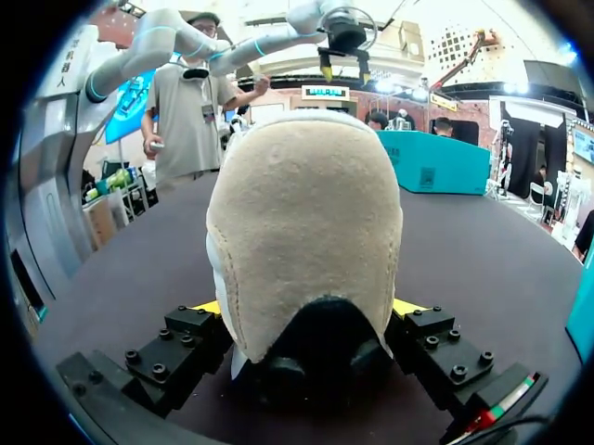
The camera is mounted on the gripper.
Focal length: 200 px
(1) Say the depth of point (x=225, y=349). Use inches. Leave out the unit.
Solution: 3.2
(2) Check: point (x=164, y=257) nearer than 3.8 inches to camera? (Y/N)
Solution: N
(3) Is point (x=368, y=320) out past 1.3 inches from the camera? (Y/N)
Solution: Y
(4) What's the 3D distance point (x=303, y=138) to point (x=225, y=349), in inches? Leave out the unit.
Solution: 4.1
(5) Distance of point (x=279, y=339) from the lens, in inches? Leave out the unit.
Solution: 2.4
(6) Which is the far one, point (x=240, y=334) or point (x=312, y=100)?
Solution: point (x=312, y=100)
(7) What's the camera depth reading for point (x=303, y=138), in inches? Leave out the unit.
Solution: 2.3
